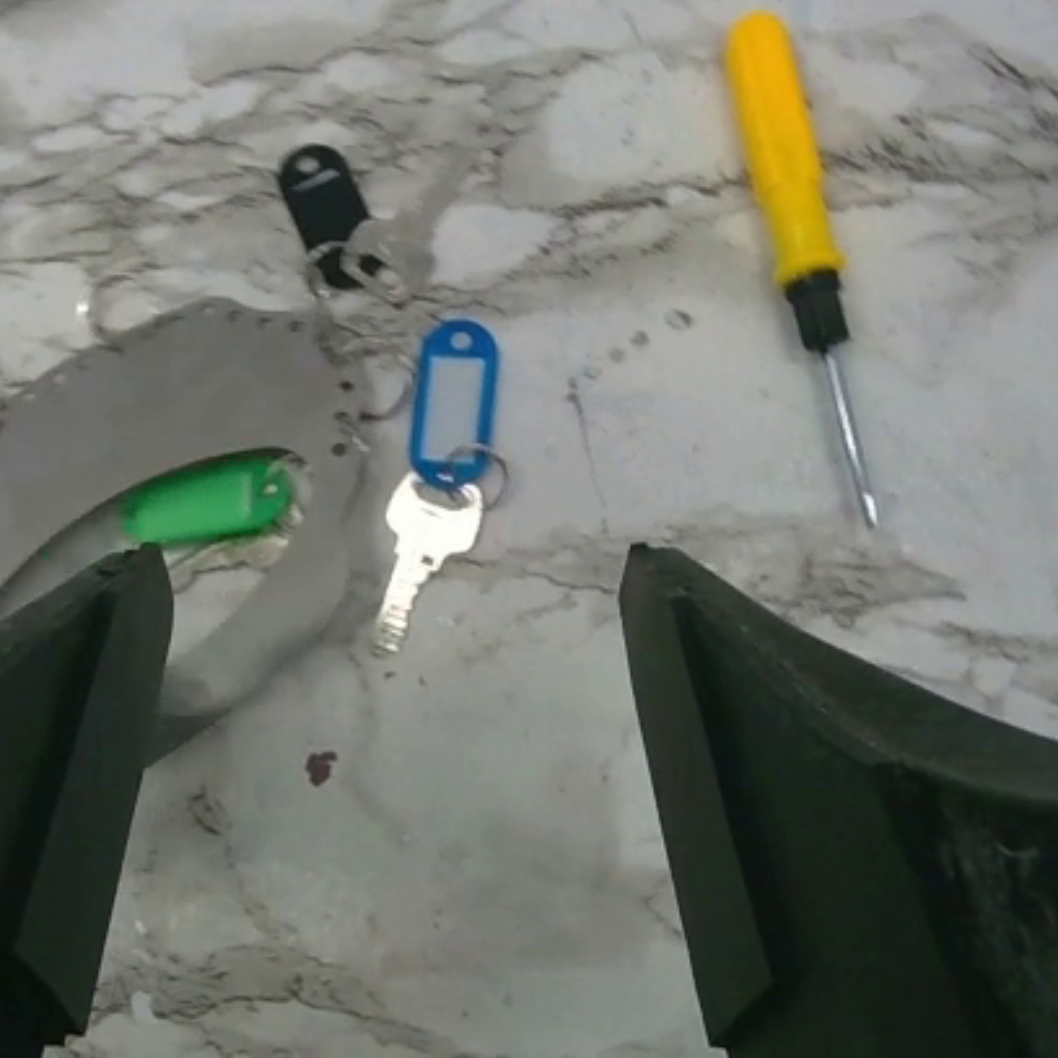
Tapping the blue-tagged key located at [455, 408] on its left side as the camera sees it: will that move the blue-tagged key located at [455, 408] away from the green-tagged key located at [229, 499]?
yes
If the photo were rotated 180 degrees, would the green-tagged key located at [229, 499] be to the right or left of the blue-tagged key located at [455, 408]?
right
